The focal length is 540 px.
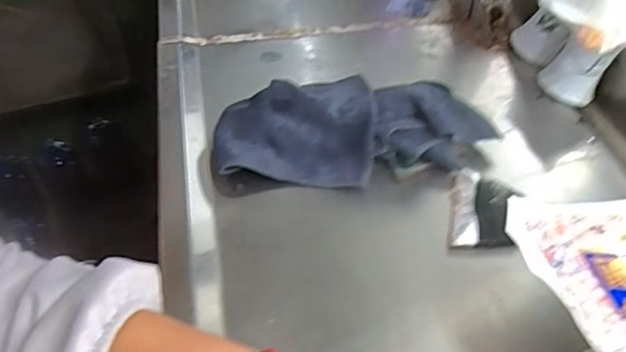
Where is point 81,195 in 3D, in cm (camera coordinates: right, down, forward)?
(-49.2, 4.1, 115.5)

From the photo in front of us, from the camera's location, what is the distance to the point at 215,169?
494 mm

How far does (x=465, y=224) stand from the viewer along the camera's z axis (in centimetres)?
45.0

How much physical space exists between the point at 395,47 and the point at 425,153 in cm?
21.6

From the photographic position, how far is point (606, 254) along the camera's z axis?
356 millimetres

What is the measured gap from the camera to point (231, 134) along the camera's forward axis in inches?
19.87

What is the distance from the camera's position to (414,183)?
48.9 centimetres

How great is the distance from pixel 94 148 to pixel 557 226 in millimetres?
1032

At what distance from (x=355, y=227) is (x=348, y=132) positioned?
0.090 meters

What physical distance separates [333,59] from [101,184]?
2.305 ft

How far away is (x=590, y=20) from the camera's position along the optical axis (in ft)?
1.180

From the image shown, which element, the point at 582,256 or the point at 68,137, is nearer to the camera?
the point at 582,256

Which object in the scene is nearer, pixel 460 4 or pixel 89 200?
pixel 460 4

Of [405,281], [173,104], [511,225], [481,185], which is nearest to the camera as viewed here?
[511,225]

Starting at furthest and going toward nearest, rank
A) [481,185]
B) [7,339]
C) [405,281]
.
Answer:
[481,185], [405,281], [7,339]

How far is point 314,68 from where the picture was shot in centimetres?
62.9

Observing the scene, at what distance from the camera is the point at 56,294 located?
0.293m

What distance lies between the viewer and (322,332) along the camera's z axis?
38.5cm

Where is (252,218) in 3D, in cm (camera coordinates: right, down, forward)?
(-5.3, 3.7, 47.4)

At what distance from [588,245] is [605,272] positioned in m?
0.020

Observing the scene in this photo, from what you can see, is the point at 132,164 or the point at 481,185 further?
the point at 132,164

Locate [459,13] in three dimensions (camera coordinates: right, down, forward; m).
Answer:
(0.185, -0.205, 0.687)

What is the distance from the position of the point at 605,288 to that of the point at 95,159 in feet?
3.399
